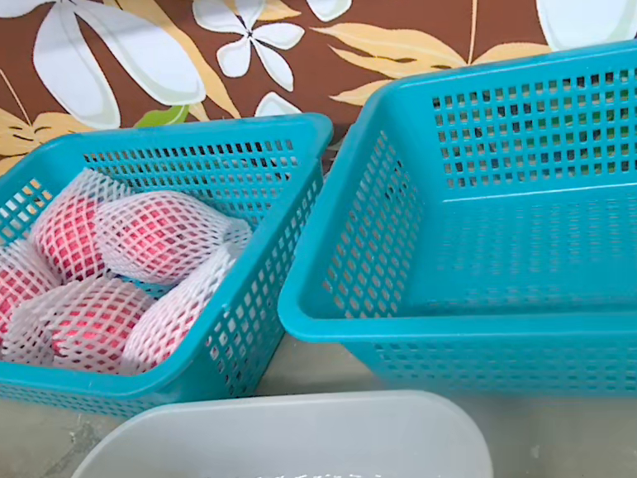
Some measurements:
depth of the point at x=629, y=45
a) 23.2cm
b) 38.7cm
b
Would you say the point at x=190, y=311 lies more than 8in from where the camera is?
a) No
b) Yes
b
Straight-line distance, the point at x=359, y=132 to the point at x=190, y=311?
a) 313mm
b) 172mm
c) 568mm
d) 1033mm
b
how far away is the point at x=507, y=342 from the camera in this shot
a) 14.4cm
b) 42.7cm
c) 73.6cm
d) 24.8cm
d
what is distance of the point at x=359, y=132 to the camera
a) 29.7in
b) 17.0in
b
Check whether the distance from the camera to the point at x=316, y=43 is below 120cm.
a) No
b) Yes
b
